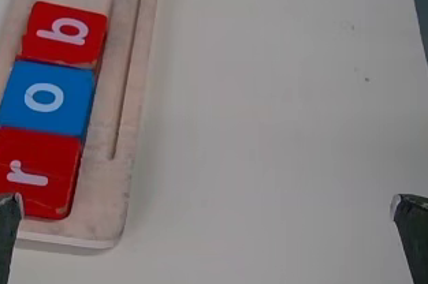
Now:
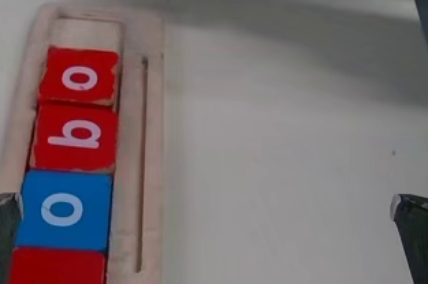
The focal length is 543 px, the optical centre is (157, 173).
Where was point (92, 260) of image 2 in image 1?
[68, 143]
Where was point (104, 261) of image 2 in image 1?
[80, 146]
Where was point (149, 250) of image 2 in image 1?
[122, 139]
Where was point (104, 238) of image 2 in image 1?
[82, 125]
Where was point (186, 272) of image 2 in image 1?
[157, 161]
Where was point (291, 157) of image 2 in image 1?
[265, 65]
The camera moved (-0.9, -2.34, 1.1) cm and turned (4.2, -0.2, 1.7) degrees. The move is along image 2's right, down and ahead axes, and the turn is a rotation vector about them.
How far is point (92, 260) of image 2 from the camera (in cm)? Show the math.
Match in image 1: (68, 143)
Lens distortion: small
Without the rotation = (68, 143) rotated by (-4.2, 0.2, -1.7) degrees = (70, 185)
Disparity in y = 185 − 260 = -75 px
Pixels from centre = 185 − 173 = 12 px
Depth = (focal length × move down − pixels from centre × move ahead) / disparity = (543 × (-2.34) − 12 × 1.1) / (-75) = (-1270.62 − 13.2) / (-75) = -1283.82 / (-75) = 17.1 cm
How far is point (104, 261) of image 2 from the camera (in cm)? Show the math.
Match in image 1: (80, 146)
Lens distortion: small
Without the rotation = (80, 146) rotated by (-4.2, 0.2, -1.7) degrees = (82, 188)
Disparity in y = 188 − 261 = -73 px
Pixels from centre = 188 − 173 = 15 px
Depth = (focal length × move down − pixels from centre × move ahead) / disparity = (543 × (-2.34) − 15 × 1.1) / (-73) = (-1270.62 − 16.5) / (-73) = -1287.12 / (-73) = 17.6 cm
